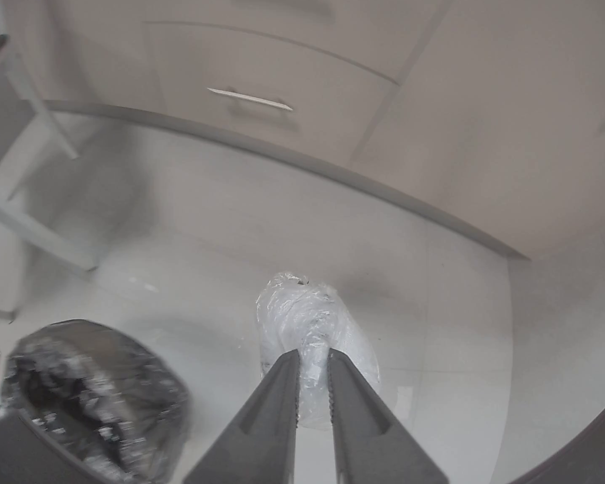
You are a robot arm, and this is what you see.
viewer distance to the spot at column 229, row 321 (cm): 41
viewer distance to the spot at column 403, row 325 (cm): 49
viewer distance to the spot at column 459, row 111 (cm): 28
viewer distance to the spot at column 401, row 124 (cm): 35
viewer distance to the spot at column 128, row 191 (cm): 45
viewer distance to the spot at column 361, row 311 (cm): 48
